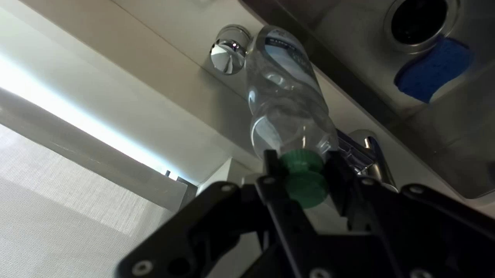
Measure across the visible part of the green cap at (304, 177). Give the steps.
True size ≈ 3.3 cm
Endpoints: (299, 149), (310, 207)
Size in the image = √((310 - 299)² + (207 - 149)²) = 59 px
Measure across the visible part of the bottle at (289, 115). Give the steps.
True size ≈ 5.3 cm
Endpoints: (250, 130), (325, 103)
Size in the image = √((325 - 250)² + (130 - 103)²) = 80 px
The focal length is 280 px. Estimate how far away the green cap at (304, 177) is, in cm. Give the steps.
Distance = focal length × true size / size in the image = 280 × 3.3 / 59 = 15.7 cm
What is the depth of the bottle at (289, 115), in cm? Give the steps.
Distance = focal length × true size / size in the image = 280 × 5.3 / 80 = 18.6 cm
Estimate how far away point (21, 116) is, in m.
0.31
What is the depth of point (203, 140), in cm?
34.8
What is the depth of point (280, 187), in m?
0.12
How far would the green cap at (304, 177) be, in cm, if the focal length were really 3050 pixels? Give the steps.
Distance = focal length × true size / size in the image = 3050 × 3.3 / 59 = 170.6 cm
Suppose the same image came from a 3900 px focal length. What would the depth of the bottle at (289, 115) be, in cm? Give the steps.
Distance = focal length × true size / size in the image = 3900 × 5.3 / 80 = 258.4 cm
